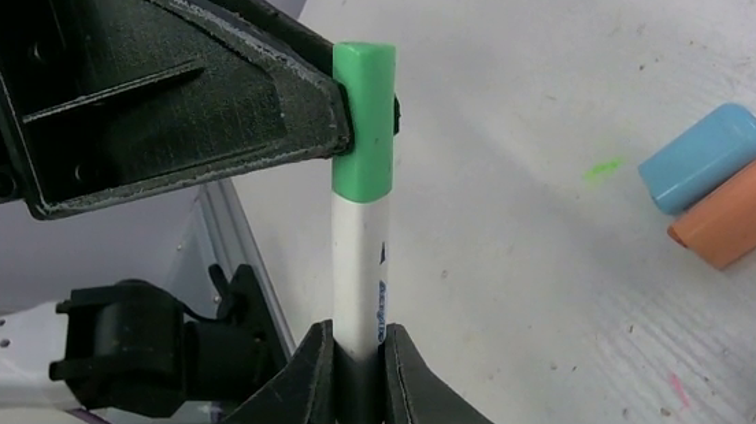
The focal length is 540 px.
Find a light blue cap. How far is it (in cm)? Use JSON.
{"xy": [727, 140], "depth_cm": 18.5}
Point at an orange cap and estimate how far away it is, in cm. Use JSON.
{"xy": [748, 208], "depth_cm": 17.6}
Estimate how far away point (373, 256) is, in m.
0.114
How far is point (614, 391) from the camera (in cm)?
21.9
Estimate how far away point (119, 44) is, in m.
0.119
